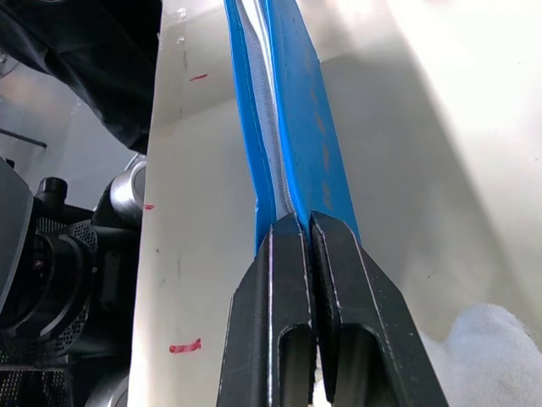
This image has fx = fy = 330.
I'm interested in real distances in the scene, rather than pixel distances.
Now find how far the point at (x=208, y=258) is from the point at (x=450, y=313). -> 12.3 centimeters
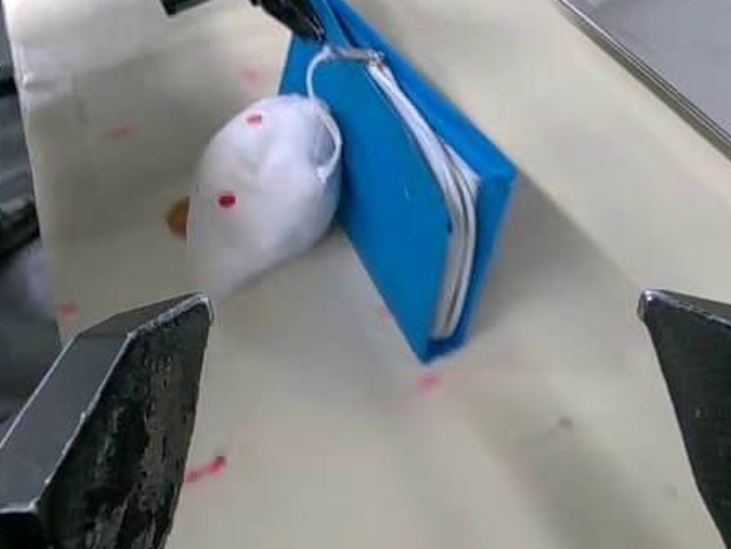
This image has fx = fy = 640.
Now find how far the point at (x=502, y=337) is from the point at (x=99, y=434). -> 19.2 centimeters
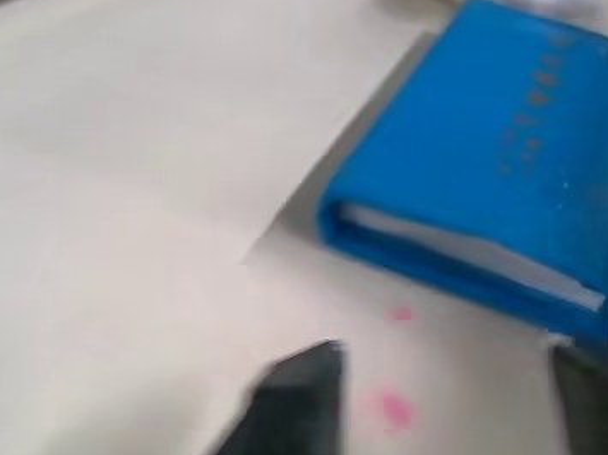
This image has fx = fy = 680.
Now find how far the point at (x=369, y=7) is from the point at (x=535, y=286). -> 18.8 centimeters
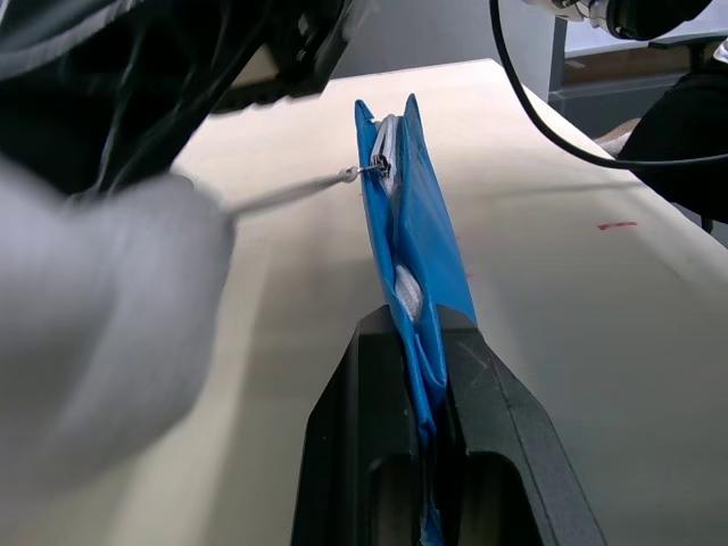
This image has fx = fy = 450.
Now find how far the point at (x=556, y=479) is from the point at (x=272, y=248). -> 22.5 centimeters
